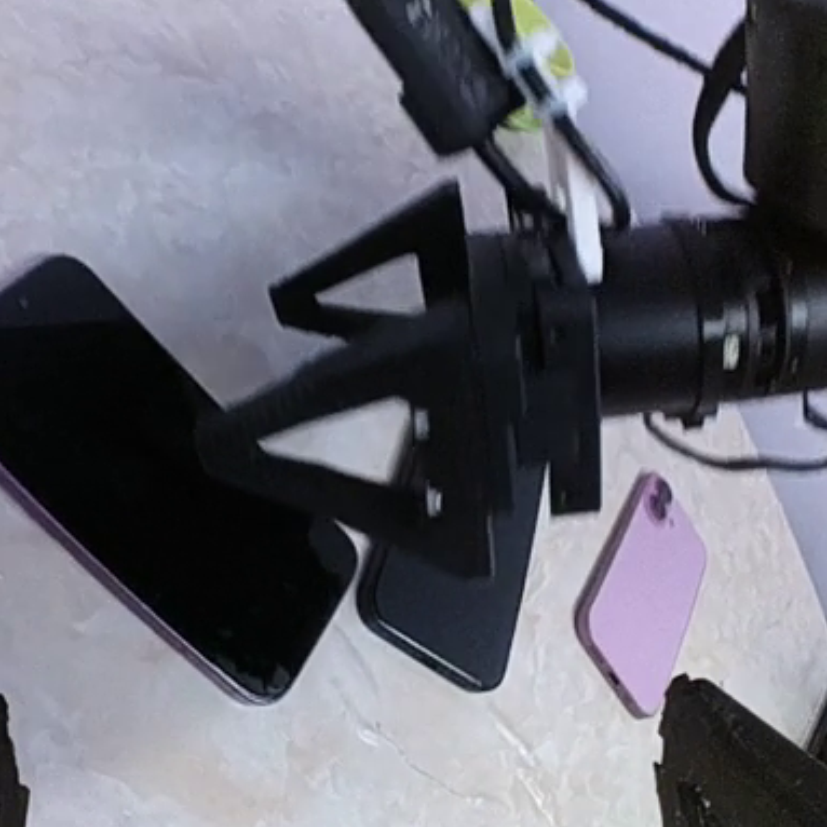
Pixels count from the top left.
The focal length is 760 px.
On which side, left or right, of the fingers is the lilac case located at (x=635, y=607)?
right
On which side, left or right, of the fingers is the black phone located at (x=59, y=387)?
left
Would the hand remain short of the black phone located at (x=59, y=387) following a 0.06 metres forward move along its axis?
yep
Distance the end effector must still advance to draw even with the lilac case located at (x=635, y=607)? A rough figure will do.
8 inches
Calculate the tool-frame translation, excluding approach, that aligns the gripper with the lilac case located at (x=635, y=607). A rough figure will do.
6 inches right and 7 inches down
